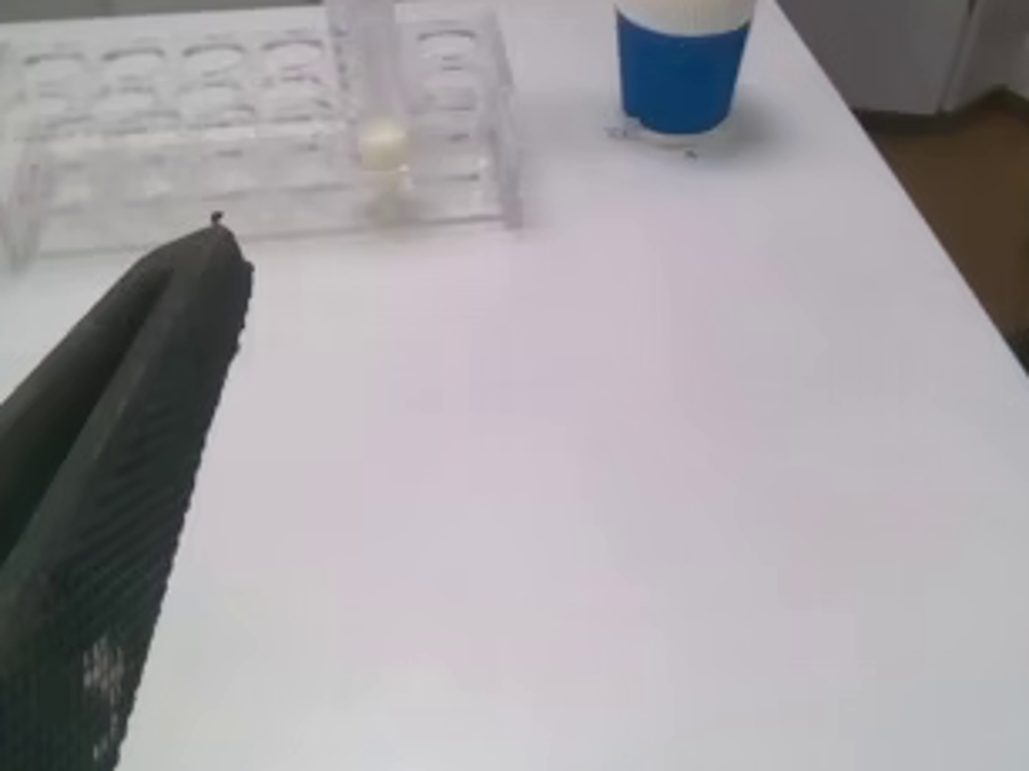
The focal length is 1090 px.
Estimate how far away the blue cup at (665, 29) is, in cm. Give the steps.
Physical size ~ 6.5 cm
Edges: (617, 17), (743, 50)
Size in pixels = sqrt((743 - 617)**2 + (50 - 17)**2) = 130 px
Distance from the camera = focal length * physical size / size in pixels = 1090 * 6.5 / 130 = 54.5 cm
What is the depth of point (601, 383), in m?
0.449
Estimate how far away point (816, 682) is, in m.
0.350
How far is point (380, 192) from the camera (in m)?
0.514
